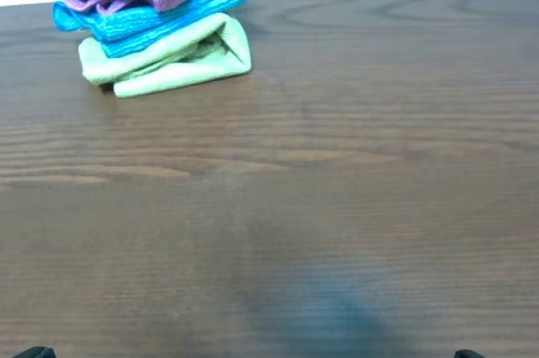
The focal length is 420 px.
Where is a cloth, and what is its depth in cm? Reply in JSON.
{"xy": [200, 54], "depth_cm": 38.9}
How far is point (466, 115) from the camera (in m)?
0.34
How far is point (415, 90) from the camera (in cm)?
36.8
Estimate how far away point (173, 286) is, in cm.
25.3
